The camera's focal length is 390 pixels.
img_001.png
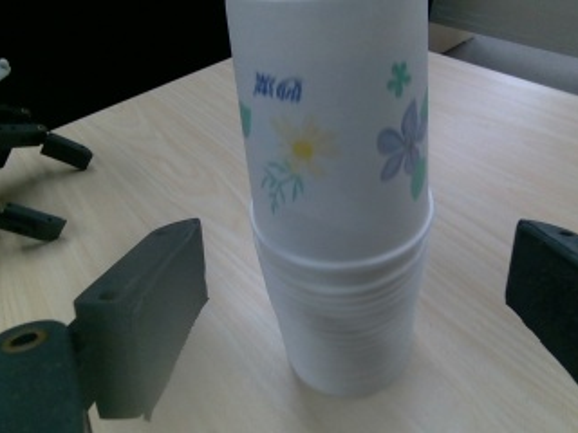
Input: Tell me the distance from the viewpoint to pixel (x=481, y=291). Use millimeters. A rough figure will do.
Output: 238 mm.
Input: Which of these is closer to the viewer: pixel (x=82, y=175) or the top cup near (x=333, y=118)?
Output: The top cup near (x=333, y=118).
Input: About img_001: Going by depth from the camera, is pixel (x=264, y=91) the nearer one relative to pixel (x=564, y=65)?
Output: Yes.
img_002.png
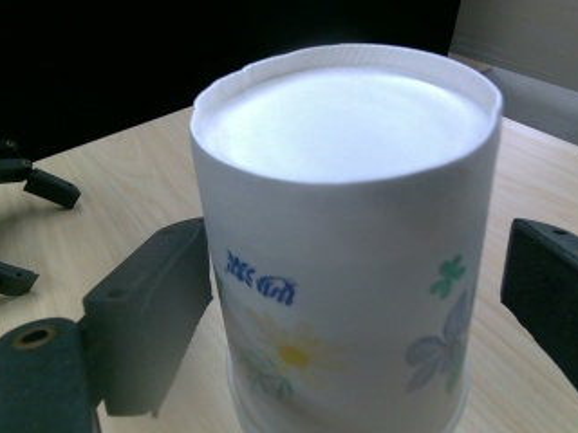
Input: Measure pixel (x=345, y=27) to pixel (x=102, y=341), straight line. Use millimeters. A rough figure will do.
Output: 1163 mm.
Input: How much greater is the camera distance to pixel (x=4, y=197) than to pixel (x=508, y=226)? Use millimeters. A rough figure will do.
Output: 107 mm.
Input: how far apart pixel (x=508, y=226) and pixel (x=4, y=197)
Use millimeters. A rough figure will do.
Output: 462 mm.
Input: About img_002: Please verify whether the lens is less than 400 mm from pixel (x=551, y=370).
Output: Yes.
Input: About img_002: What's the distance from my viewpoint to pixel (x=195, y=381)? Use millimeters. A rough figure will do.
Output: 233 mm.
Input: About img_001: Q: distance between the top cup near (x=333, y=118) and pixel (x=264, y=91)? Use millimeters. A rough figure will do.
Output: 20 mm.
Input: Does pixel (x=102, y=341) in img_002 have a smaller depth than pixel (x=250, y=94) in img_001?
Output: Yes.
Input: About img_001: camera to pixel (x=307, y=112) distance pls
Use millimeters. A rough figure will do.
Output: 105 mm.
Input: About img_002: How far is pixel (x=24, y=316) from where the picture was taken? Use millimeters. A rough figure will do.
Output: 289 mm.
